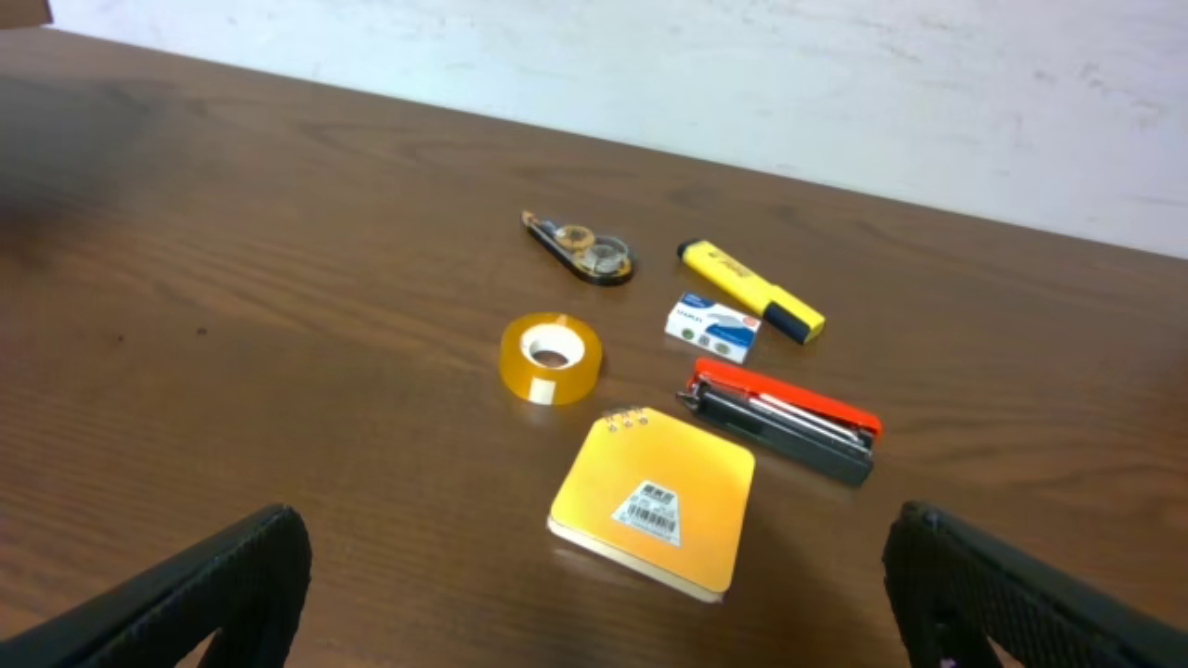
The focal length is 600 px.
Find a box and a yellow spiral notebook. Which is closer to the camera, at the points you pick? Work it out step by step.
Box: pixel (708, 323), depth ~ 36.8 cm
Yellow spiral notebook: pixel (650, 503), depth ~ 26.6 cm
Depths: 26.6 < 36.8
Answer: yellow spiral notebook
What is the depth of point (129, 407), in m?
0.283
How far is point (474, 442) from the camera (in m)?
0.296
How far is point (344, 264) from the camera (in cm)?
39.0
